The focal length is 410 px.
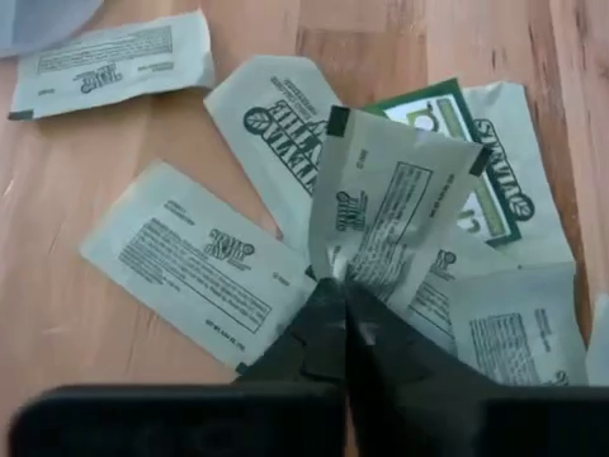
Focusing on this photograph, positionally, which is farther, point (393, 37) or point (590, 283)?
point (393, 37)

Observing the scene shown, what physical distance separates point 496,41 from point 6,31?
0.445 ft

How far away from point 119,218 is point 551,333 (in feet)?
0.339

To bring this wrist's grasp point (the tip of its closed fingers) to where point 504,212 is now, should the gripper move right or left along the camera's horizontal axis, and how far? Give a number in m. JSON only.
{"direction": "right", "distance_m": 0.038}

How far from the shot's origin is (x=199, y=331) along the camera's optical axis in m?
0.090

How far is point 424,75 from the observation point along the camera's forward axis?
11.2 cm

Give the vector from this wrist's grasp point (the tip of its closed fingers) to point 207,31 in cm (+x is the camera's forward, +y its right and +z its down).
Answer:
(0.3, -3.7, -7.4)

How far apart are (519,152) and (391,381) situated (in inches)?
2.93

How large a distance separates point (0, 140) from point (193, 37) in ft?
0.186

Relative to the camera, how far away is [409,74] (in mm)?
112

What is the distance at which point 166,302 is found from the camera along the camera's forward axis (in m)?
0.092

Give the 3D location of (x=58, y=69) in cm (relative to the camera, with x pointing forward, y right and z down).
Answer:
(11.0, -6.6, -4.3)

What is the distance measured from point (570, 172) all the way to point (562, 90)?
2.4 centimetres

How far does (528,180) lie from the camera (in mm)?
103

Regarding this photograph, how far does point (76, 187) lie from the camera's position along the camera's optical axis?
4.03 inches

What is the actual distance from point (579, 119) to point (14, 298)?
14.9 cm

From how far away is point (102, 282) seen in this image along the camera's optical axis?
0.096m

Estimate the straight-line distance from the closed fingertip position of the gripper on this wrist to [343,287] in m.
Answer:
0.014

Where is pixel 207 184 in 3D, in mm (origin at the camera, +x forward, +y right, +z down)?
(100, -24, -11)

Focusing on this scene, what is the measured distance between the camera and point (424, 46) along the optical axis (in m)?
0.115

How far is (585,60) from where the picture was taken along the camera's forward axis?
0.376 ft

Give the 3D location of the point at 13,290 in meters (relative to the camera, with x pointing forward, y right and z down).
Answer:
(0.096, -0.068, 0.014)
